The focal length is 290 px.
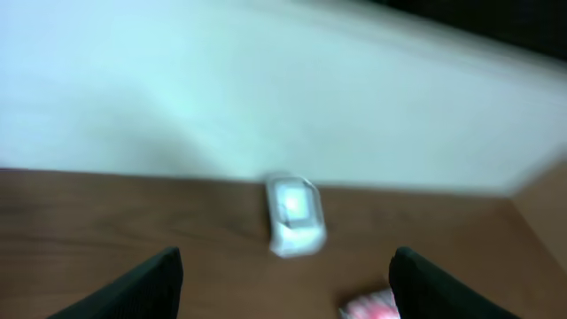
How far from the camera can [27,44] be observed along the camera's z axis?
346 millimetres

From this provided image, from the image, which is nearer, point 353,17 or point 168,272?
point 168,272

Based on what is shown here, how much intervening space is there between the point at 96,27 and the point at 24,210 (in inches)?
12.59

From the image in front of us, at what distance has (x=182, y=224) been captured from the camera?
1.696 ft

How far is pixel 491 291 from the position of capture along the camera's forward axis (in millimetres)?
643

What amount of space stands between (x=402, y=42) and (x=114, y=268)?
56.0 centimetres

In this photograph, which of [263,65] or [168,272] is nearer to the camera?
[168,272]

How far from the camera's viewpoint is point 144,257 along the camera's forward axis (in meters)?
0.46

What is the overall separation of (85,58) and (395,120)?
1.691 ft

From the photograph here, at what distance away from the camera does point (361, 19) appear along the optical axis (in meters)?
0.40

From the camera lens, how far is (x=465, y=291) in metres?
0.06

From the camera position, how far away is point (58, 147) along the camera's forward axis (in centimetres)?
47.0

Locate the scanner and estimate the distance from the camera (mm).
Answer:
(294, 215), 528 mm

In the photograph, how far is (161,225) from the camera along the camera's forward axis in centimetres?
50.4

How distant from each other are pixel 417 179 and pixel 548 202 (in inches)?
16.06

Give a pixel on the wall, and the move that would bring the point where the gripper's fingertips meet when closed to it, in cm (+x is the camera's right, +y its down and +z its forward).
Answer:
[267, 89], offset (-2.9, -14.6, 35.9)

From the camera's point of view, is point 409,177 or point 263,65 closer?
point 263,65

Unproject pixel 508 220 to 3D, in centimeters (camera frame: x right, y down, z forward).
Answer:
(65.1, 17.6, 83.4)

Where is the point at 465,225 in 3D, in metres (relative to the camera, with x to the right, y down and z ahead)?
(0.478, 0.174, 0.759)
